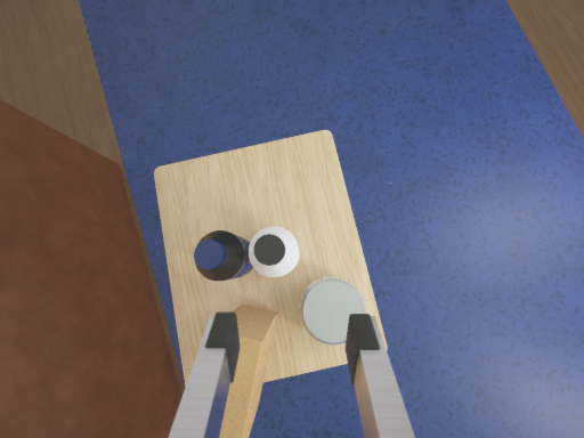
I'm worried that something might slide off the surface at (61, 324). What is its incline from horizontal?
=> 90°
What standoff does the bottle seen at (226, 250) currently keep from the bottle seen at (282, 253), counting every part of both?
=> 0.007 m
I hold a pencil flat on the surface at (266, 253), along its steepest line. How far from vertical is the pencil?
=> 90°
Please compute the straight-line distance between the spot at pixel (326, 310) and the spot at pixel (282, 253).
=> 0.143 m
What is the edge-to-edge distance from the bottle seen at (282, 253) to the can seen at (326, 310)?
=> 0.032 m
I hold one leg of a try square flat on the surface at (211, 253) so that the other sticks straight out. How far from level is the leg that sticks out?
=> 90°
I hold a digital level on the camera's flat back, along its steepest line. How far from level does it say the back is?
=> 9°
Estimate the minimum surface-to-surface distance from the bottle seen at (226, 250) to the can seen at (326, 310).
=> 0.081 m
